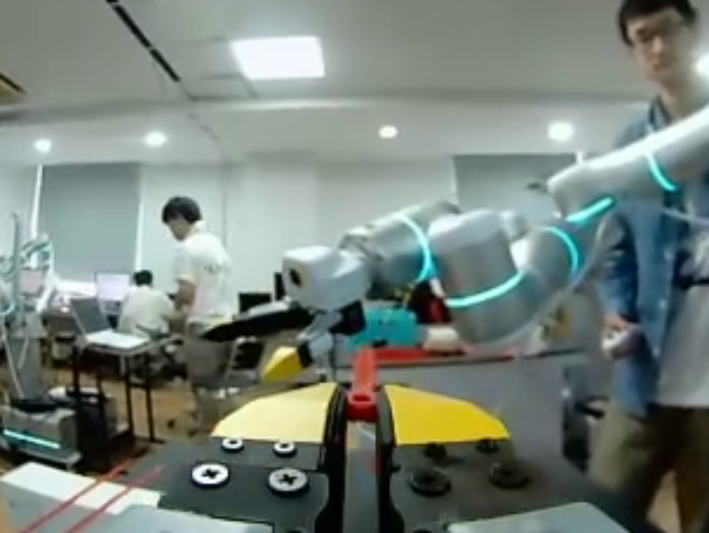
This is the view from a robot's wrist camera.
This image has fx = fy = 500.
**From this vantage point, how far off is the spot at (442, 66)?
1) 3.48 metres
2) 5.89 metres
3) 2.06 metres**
1

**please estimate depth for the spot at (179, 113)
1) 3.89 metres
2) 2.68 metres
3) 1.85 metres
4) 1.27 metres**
1

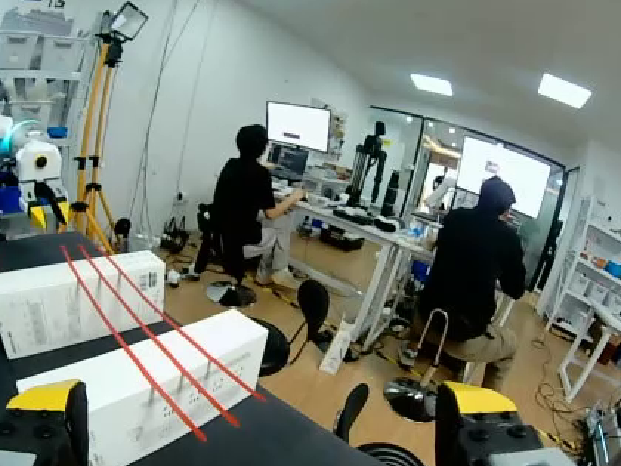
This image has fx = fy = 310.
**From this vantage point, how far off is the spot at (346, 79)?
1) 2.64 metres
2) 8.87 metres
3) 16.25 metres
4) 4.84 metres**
4

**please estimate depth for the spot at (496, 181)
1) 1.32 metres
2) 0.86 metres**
1

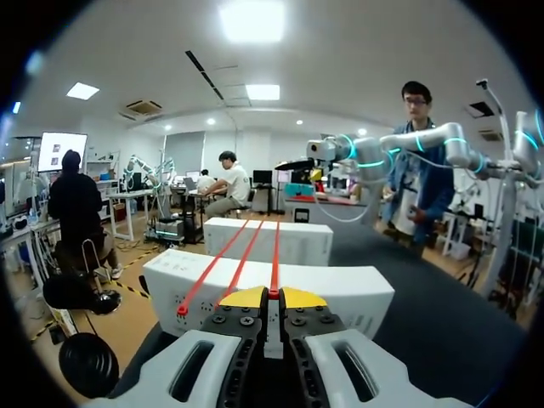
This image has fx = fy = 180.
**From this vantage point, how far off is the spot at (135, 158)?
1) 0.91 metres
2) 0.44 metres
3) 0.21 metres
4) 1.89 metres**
4

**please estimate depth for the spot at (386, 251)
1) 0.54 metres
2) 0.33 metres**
1

